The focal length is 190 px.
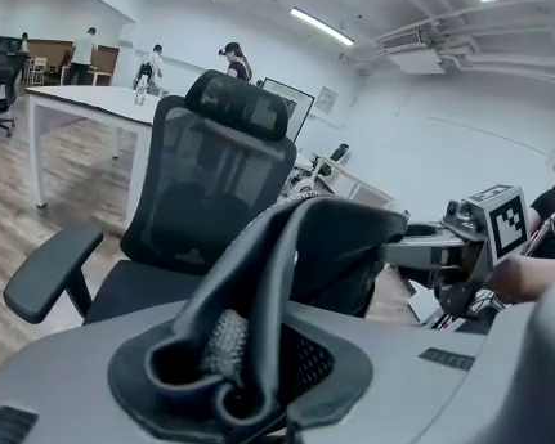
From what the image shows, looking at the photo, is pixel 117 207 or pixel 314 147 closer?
pixel 117 207

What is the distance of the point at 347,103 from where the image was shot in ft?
15.417

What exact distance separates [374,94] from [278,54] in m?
2.477

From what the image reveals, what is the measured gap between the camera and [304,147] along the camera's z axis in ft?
16.801

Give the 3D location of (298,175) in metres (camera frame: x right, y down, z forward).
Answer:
(0.336, -0.724, 3.032)

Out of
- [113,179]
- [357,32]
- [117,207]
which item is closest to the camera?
[117,207]

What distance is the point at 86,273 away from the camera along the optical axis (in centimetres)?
71.0

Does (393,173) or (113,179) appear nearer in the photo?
(113,179)

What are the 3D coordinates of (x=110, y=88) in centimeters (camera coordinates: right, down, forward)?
(-132.2, -107.9, 97.9)

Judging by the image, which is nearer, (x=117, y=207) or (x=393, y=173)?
(x=117, y=207)

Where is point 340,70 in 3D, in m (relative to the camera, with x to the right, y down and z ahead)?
(1.796, -3.816, 4.136)

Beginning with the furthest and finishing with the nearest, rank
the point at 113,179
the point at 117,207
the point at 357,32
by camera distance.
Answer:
the point at 357,32
the point at 113,179
the point at 117,207

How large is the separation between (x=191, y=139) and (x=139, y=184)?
49.0 centimetres

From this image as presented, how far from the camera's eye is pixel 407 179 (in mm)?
2923

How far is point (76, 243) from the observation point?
254 mm

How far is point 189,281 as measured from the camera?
0.600m

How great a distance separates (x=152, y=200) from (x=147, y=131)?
1.300ft

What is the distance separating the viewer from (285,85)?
1.324 metres

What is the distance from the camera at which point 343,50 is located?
3752 millimetres

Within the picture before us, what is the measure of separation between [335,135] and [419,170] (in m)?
2.929

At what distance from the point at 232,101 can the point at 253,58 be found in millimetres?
4601

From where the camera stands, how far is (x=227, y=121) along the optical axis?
0.600 meters

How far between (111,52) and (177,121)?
587.6 cm
